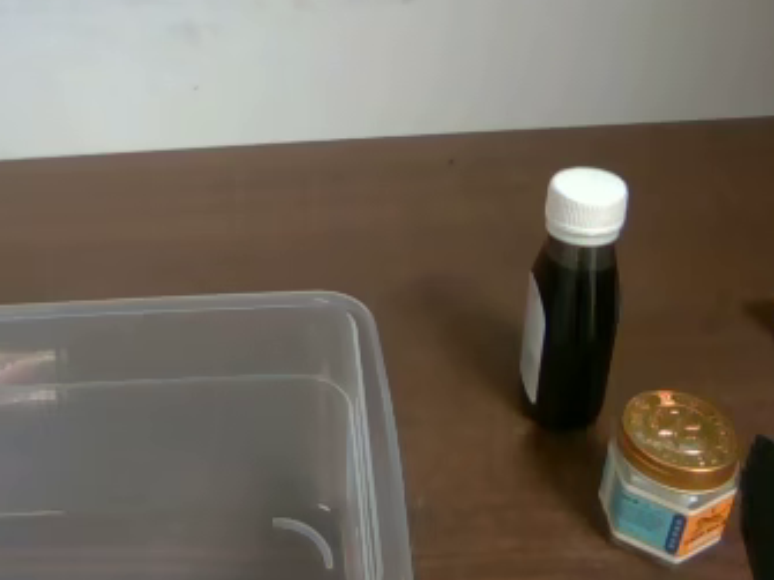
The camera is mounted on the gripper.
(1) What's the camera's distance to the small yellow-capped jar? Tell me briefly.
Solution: Around 26.0 cm.
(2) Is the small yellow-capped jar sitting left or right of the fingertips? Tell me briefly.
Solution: From what I can see, right.
